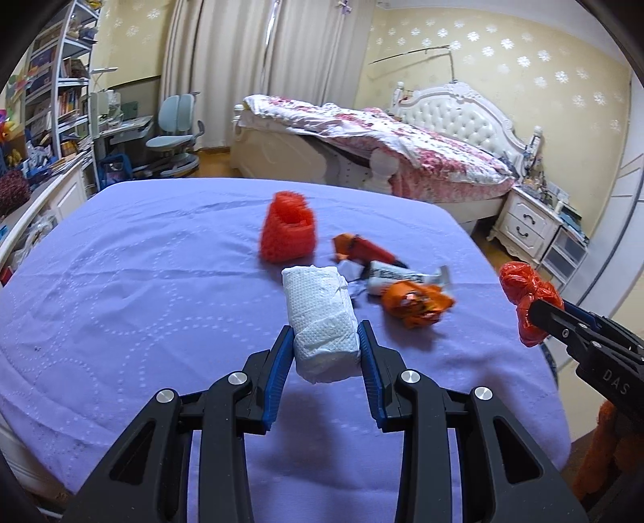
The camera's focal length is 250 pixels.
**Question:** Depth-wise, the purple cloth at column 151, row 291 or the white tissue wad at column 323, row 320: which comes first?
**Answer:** The white tissue wad.

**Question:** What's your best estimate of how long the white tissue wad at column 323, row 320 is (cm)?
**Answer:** Approximately 6cm.

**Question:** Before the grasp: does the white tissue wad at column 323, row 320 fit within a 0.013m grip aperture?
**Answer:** No.

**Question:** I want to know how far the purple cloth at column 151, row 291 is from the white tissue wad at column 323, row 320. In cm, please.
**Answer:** Approximately 19cm.

